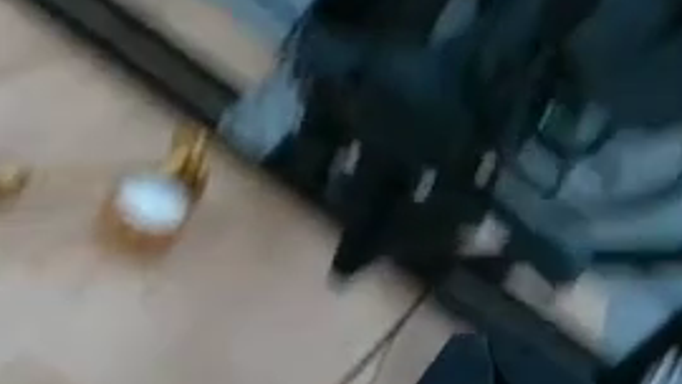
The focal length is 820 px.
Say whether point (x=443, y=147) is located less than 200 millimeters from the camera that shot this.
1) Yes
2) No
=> 2
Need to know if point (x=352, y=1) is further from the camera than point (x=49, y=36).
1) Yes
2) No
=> 1
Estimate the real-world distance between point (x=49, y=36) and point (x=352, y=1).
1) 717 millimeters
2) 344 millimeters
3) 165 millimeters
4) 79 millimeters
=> 2
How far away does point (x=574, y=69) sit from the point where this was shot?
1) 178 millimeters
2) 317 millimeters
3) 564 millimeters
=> 2
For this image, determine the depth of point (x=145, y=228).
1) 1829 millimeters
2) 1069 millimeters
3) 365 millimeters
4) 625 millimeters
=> 4
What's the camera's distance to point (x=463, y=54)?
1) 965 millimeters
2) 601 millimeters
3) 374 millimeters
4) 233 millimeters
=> 3
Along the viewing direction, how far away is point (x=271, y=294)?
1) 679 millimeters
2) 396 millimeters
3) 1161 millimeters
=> 1
